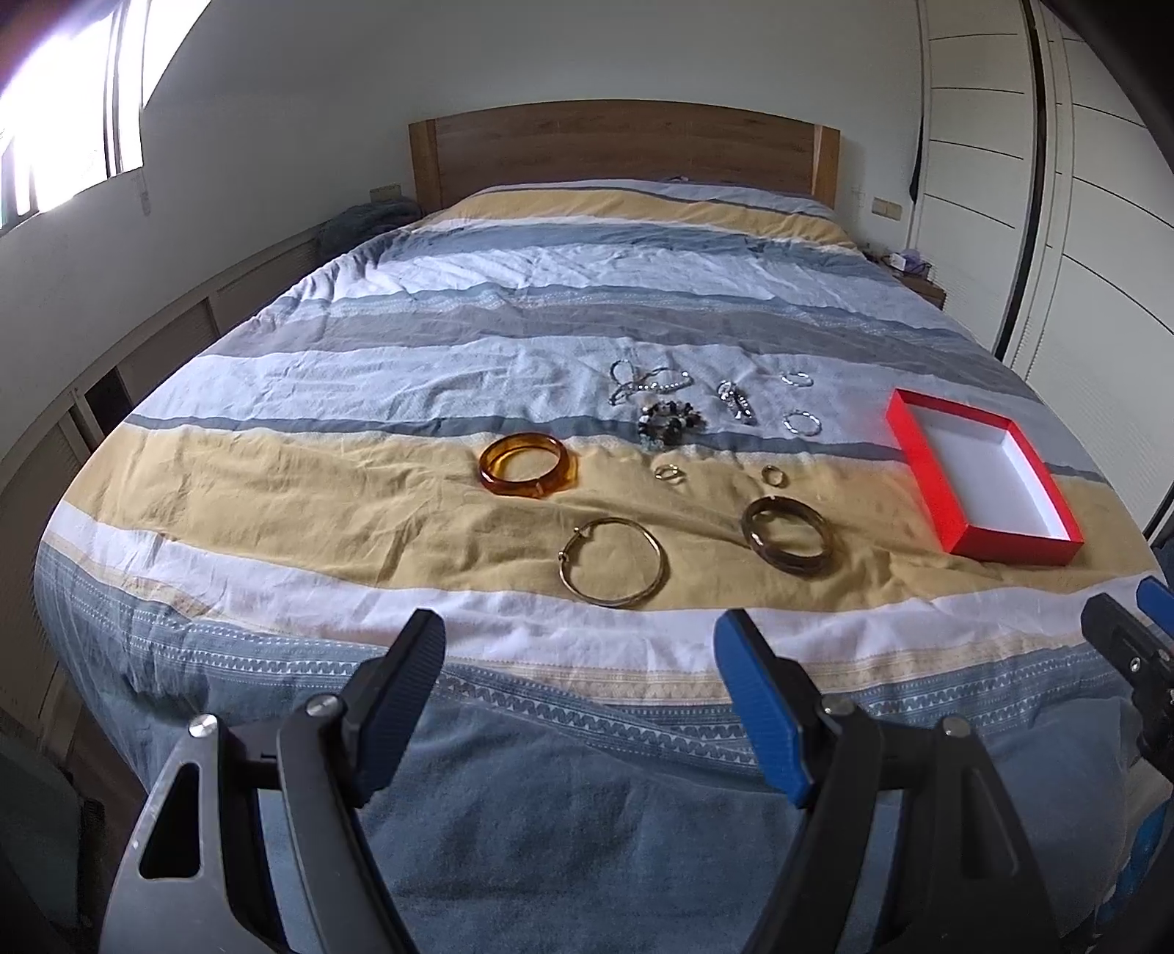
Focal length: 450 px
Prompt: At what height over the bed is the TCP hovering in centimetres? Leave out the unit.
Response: 12.3

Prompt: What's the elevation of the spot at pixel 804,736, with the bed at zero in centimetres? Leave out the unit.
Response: 16.1

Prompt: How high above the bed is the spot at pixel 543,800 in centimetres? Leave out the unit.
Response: 2.9

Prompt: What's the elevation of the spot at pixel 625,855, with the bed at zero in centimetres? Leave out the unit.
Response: 2.2

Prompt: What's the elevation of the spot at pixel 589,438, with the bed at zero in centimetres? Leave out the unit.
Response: 0.0

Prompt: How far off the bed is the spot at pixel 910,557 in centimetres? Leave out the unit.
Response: 0.0

